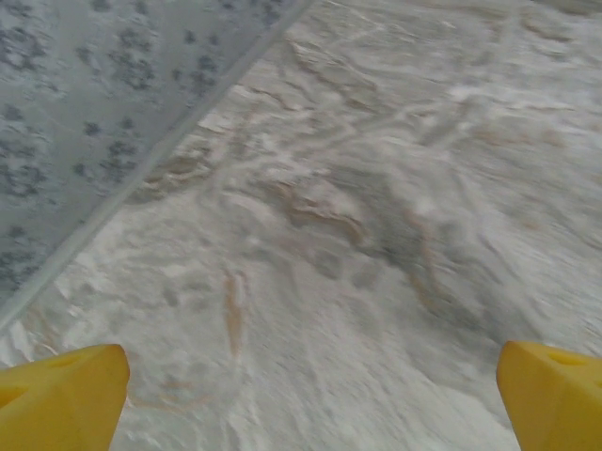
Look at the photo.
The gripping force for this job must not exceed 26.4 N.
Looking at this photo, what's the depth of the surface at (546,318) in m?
The depth is 0.208 meters.
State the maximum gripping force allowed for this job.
26.4 N
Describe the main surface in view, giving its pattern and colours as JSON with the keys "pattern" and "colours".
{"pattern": "marbled", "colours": ["grey", "beige", "brown"]}
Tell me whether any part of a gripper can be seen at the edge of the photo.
Yes, parts of a gripper are visible at the edge.
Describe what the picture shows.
Two yellow gripper fingers reach in at the bottom corners over a grey and beige marbled surface, with a pale, floral-patterned material across the upper left.
